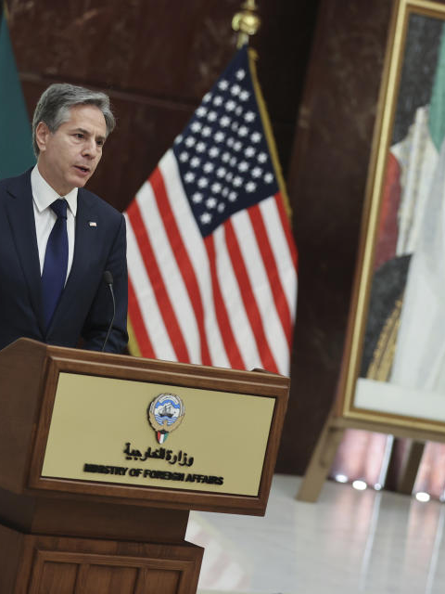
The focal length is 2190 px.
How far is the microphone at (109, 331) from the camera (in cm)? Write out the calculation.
Edges: (108, 271), (104, 352)
Actual span across the line of sight ≈ 17.8 cm
Span in pixels = √((108 − 104)² + (352 − 271)²) = 81 px
Depth = focal length × actual span ÷ span in pixels = 2190 × 17.8 ÷ 81 = 481.3 cm
